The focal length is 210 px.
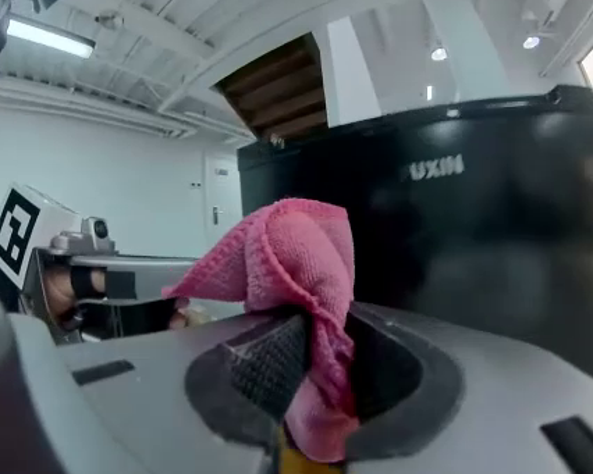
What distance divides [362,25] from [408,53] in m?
1.687

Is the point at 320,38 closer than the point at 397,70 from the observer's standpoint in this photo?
Yes

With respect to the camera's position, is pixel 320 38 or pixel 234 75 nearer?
pixel 320 38

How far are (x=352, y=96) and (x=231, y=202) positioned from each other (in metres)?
3.033

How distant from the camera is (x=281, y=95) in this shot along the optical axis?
6.850 ft

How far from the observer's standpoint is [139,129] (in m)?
2.406

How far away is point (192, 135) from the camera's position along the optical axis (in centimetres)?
315.9

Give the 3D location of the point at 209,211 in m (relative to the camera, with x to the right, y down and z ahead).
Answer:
(-1.528, -0.406, 3.599)

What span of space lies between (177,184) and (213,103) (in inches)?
56.73

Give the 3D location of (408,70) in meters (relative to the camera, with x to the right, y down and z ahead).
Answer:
(3.377, -5.077, 4.628)

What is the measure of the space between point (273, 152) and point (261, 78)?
7.788 feet

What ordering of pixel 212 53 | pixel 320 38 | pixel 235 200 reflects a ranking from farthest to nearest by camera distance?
pixel 235 200 → pixel 212 53 → pixel 320 38

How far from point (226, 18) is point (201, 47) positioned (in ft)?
1.311

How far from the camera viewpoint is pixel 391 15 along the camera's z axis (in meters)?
3.067

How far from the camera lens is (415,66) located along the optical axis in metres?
4.424

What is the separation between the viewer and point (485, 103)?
110 millimetres

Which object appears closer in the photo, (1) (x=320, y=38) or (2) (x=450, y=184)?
(2) (x=450, y=184)

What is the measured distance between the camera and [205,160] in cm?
343.6

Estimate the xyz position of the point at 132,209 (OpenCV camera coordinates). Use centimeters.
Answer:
(-228.3, -30.3, 259.0)

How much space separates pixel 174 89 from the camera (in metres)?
1.919

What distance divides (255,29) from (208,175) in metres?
2.652

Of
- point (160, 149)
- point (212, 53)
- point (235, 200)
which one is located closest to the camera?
point (212, 53)

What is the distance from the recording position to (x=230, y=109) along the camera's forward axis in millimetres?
2452
